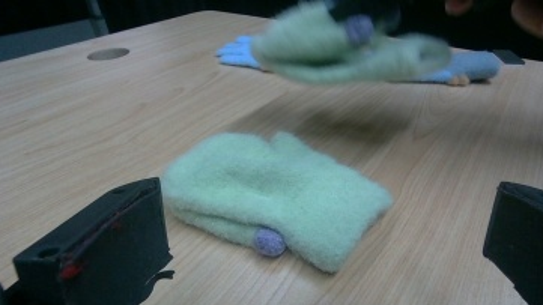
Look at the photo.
### Can the hand, opened 30 mm, get around the small purple bobble at x=269, y=239?
Yes.

### How far does the camera sit from the small purple bobble at x=269, y=239?
150 mm.

